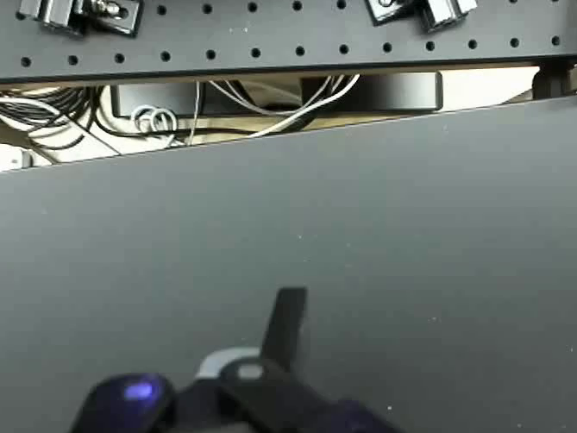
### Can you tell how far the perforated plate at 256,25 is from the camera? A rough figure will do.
0.45m from the camera.

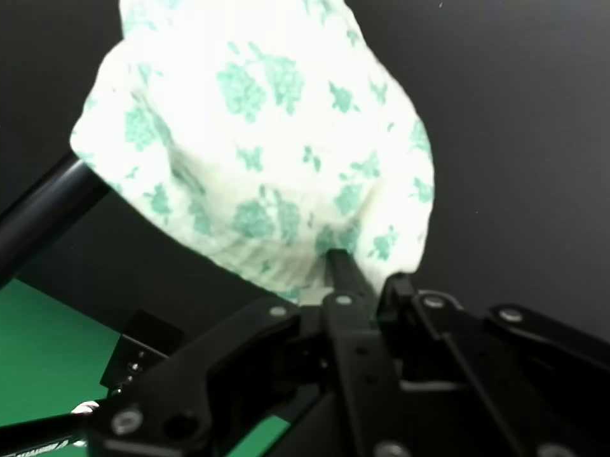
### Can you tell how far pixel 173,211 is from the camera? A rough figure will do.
0.15m from the camera.

